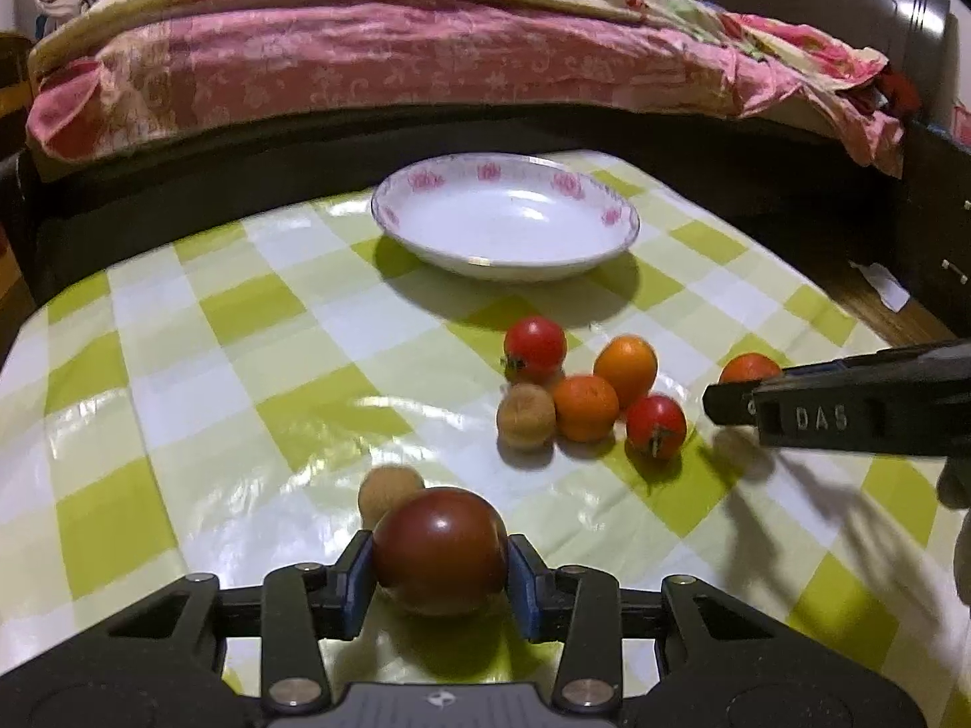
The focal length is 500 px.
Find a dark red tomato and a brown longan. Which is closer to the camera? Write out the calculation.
Dark red tomato: pixel (440, 551), depth: about 12.5 cm
Brown longan: pixel (525, 420), depth: about 19.6 cm
Compare the depths: 12.5 < 19.6
Closer: dark red tomato
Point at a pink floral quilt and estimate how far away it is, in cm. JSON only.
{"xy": [370, 51], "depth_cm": 31.6}
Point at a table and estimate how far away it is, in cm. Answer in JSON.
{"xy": [170, 392], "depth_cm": 22.4}
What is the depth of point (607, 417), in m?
0.201
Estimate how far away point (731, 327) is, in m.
0.268
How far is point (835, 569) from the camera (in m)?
0.160
